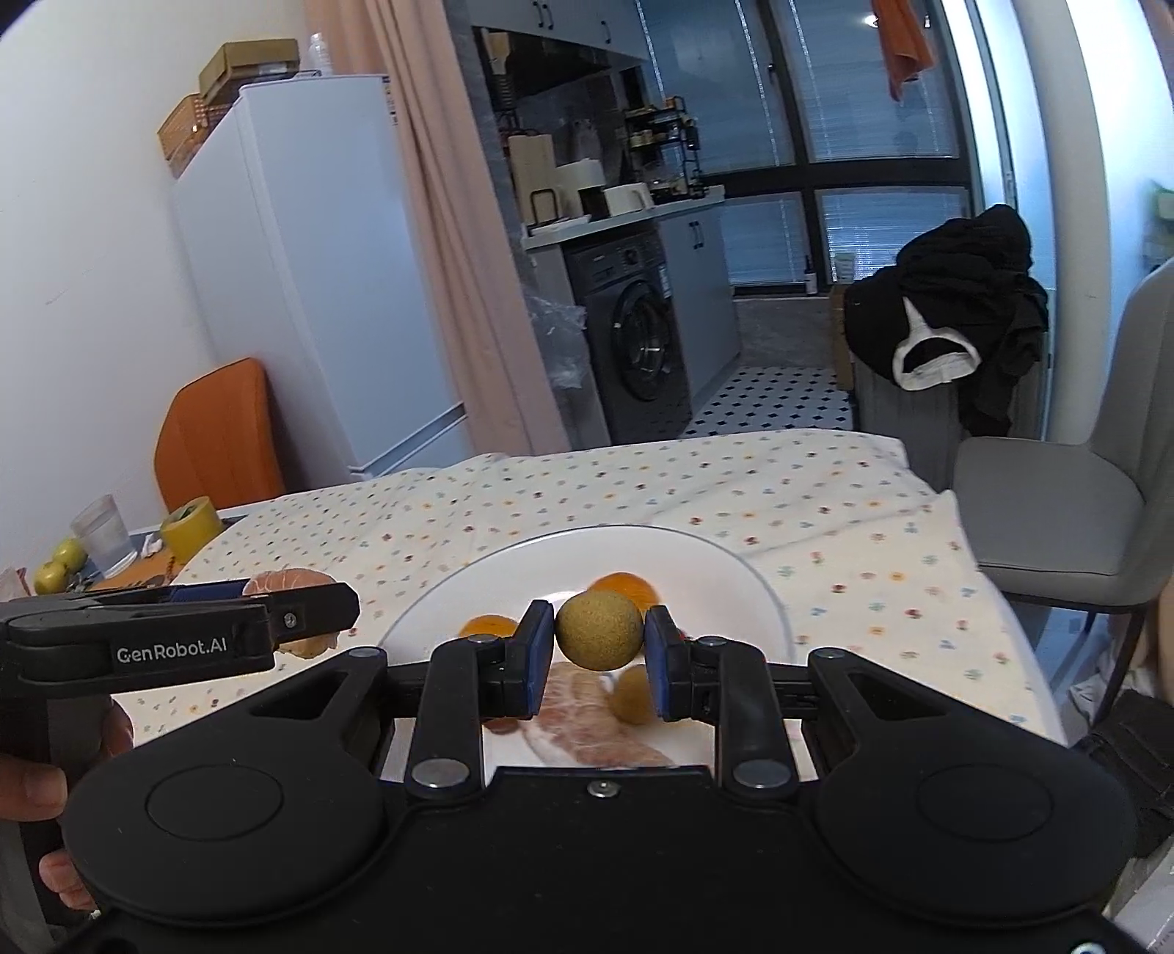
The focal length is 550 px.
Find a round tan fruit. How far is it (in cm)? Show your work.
Pixel: (599, 632)
Edge pixels: (599, 590), (599, 671)
Size in pixels = 671 - 590 = 81 px
Real size ≈ 2.1 cm
Depth = focal length · real size / size in pixels = 550 · 2.1 / 81 = 14.3 cm
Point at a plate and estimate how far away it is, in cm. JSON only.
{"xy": [705, 580], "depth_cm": 27.4}
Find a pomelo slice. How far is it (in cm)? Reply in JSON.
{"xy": [588, 723], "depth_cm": 22.1}
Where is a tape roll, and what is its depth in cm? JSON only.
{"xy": [193, 525], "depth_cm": 50.5}
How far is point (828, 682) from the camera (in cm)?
7.9
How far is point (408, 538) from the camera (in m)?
0.443
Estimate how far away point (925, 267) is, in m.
0.861
